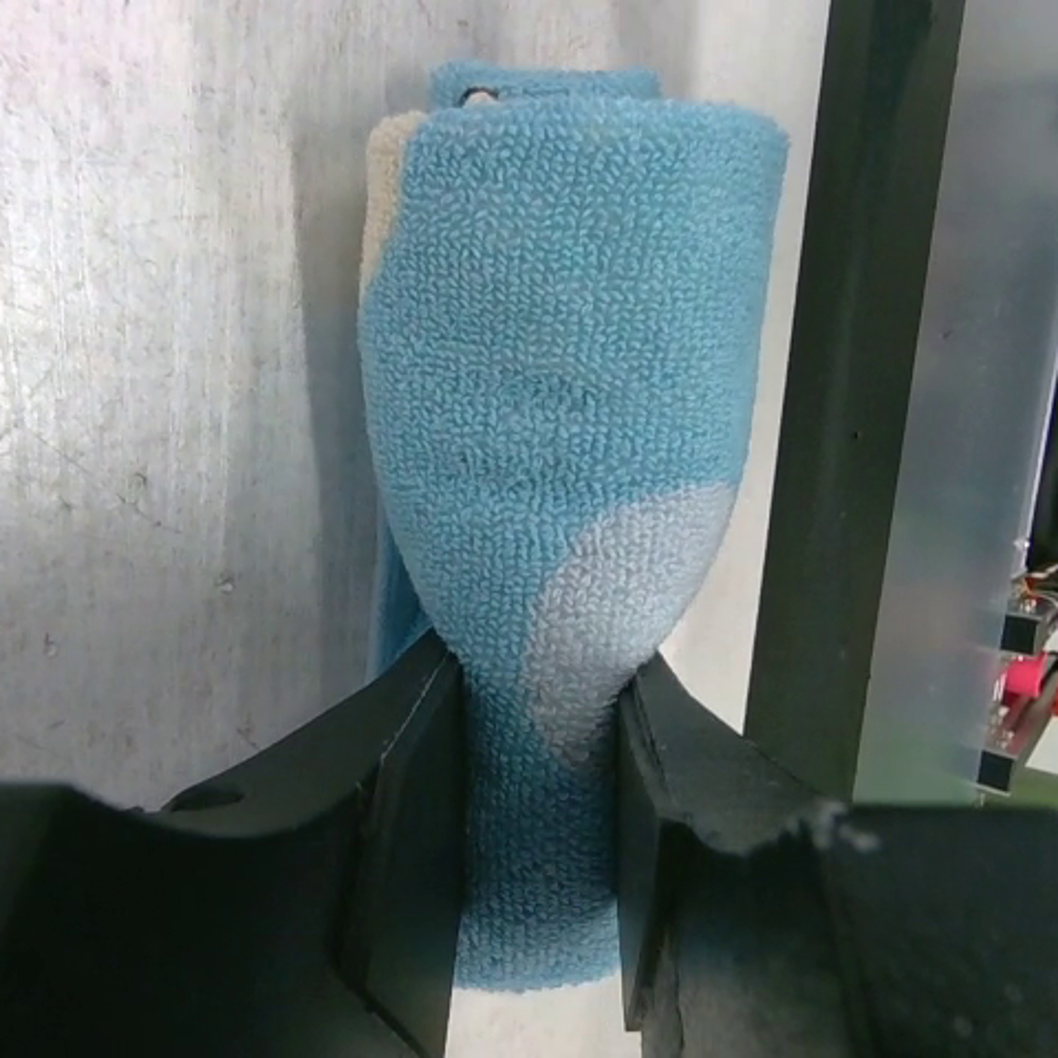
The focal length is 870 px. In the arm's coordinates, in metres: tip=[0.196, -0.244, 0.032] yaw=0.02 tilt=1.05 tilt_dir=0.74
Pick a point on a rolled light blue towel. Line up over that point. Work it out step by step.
Rolled light blue towel: at (576, 395)
Going straight down, the gripper lands at: (443, 608)
Gap right in the picture ≈ -0.022 m, ignoring height (the point only appears right of the landing spot because of the viewpoint)
Gap up in the picture ≈ 0.045 m
Picture right, in the arm's axes = (cos(yaw), sin(yaw)) = (cos(0.02), sin(0.02)) = (1.000, 0.020)
Picture up, in the arm's axes = (-sin(yaw), cos(yaw)) = (-0.020, 1.000)
Move = gap right · picture right + gap up · picture up = -0.022 · (1.000, 0.020) + 0.045 · (-0.020, 1.000) = (-0.023, 0.045) m
Target = tip + move = (0.196, -0.244) + (-0.023, 0.045) = (0.173, -0.199) m
Distance to move = √((-0.023)² + 0.045²) = 0.051 m
Already lined up (within 0.02 m)? 0.051 ≥ 0.02, so no
